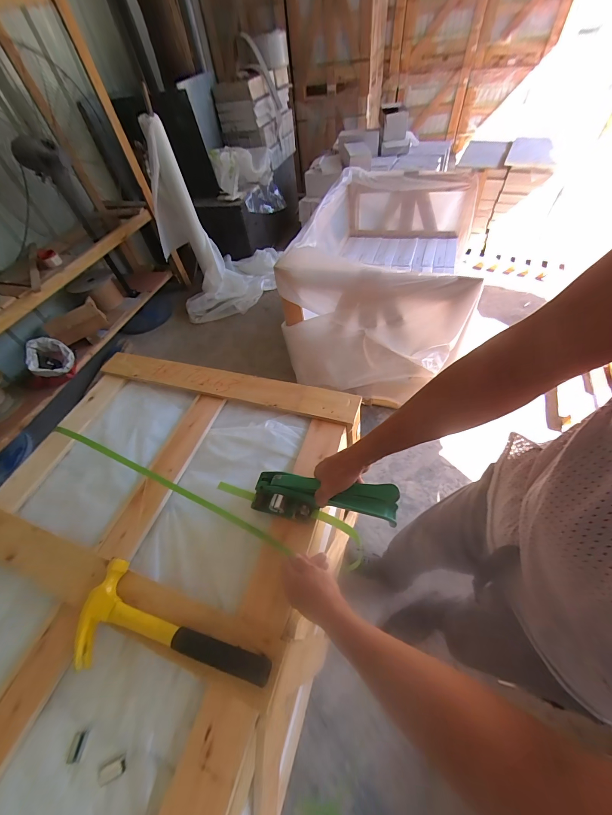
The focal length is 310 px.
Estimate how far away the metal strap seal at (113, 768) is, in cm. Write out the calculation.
Edge pixels: (97, 777), (126, 762)
Real span ~ 4.4 cm
Apparent span = sqrt((126 - 97)**2 + (777 - 762)**2) = 33 px
Distance from the camera = focal length * real span / apparent span = 310 * 4.4 / 33 = 41.3 cm
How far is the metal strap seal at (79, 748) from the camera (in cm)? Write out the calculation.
Edge pixels: (83, 729), (71, 764)
Real span ~ 5.4 cm
Apparent span = sqrt((83 - 71)**2 + (764 - 729)**2) = 37 px
Distance from the camera = focal length * real span / apparent span = 310 * 5.4 / 37 = 45.2 cm
